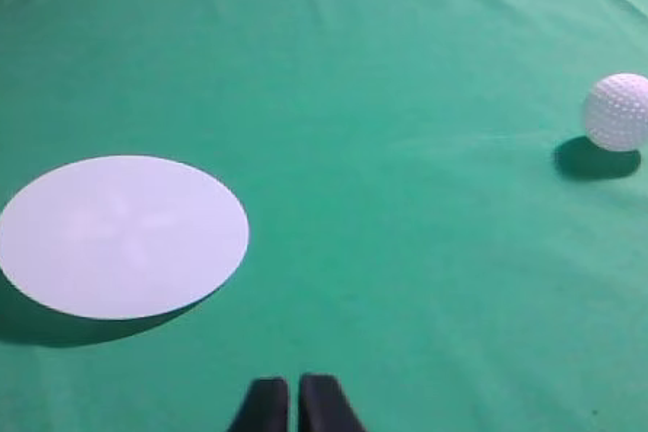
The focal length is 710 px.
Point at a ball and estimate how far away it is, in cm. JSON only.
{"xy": [625, 112], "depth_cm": 35.8}
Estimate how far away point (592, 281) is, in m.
0.312
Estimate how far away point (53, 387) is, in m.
0.284
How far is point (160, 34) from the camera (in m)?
0.536
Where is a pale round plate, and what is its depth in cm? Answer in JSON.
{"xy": [121, 237], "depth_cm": 34.2}
